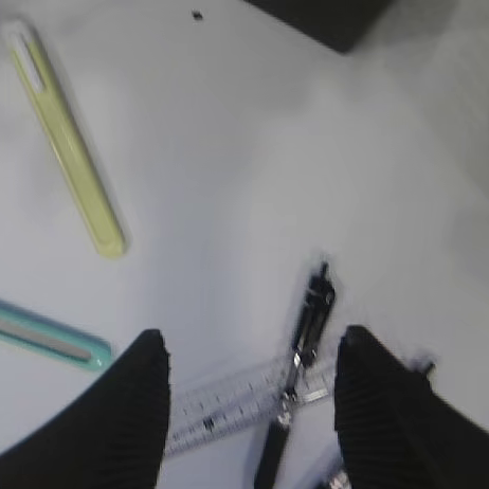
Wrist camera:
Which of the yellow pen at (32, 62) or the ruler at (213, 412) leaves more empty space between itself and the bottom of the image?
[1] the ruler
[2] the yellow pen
[2]
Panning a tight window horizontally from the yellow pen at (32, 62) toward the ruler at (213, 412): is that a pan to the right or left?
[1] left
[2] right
[2]
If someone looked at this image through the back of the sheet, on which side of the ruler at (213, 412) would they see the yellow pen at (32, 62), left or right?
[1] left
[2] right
[2]
